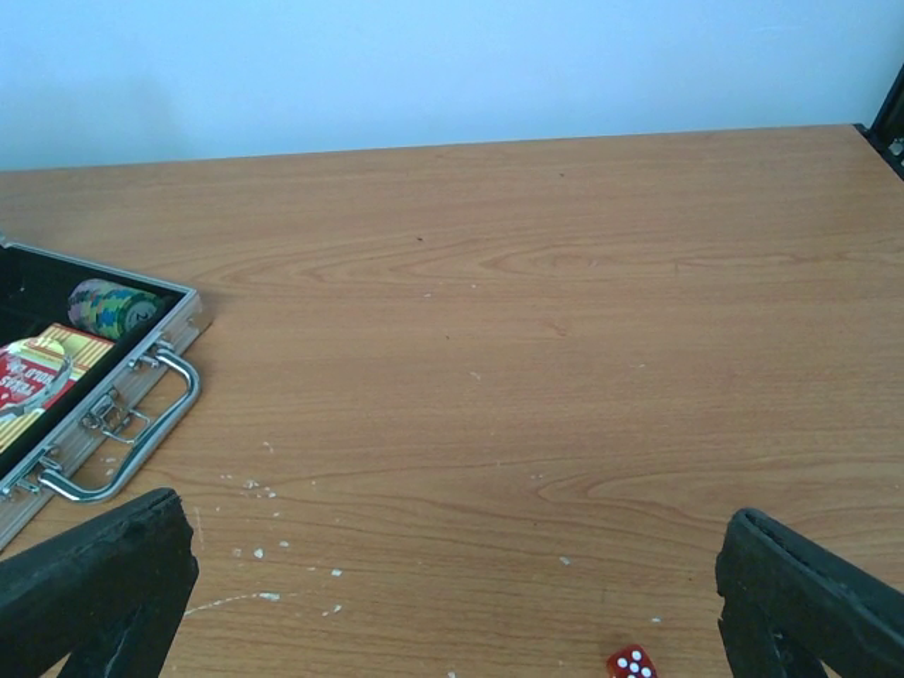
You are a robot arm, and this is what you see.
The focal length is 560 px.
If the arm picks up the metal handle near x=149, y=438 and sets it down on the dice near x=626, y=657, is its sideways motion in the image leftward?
no
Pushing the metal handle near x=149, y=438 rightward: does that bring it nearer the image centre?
yes
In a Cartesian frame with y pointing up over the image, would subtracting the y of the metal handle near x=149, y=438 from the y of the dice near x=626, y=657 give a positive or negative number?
negative
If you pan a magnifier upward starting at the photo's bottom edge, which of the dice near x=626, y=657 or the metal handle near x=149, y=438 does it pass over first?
the dice
